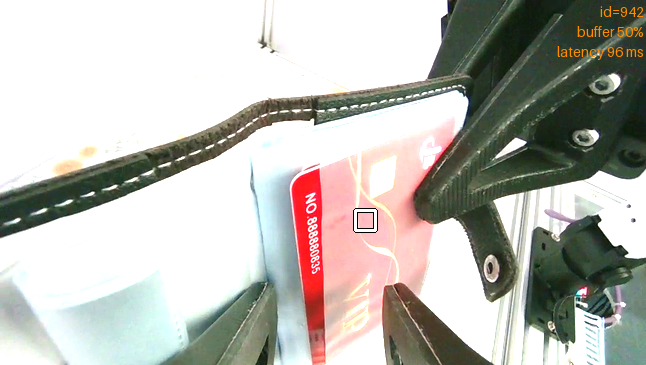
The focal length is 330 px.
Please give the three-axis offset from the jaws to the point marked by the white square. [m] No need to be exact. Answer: Using the gripper's own axes, the move from the fingertips to the point marked by the white square is 0.01 m right, 0.02 m up and 0.01 m forward.
